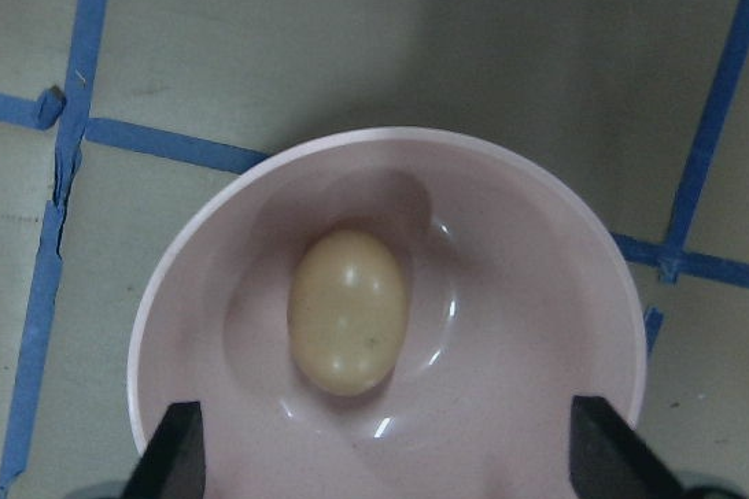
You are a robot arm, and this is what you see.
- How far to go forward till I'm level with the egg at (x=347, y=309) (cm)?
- Estimated 4.2 centimetres.
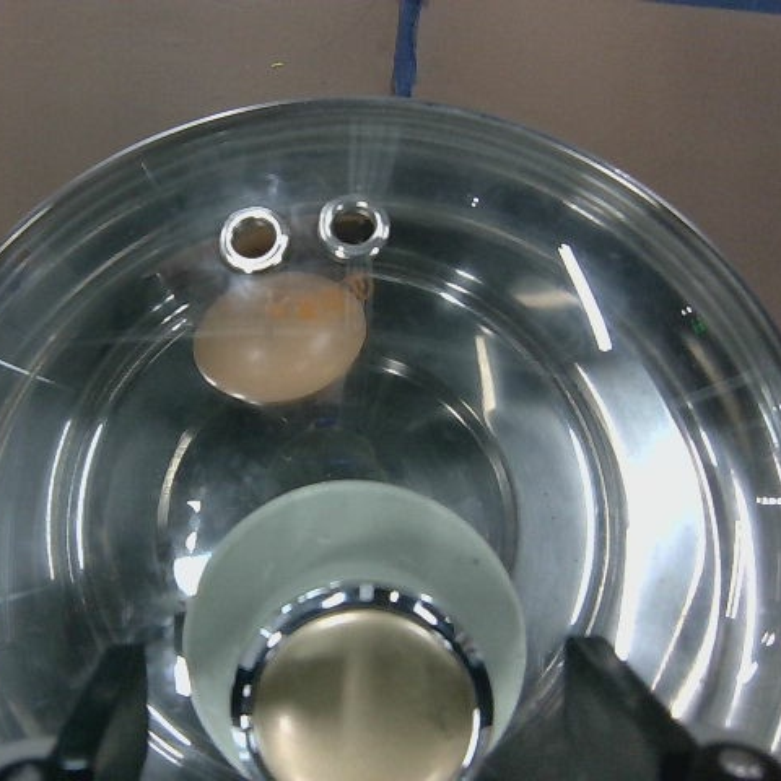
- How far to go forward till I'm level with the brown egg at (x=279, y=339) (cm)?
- Estimated 9.2 centimetres.
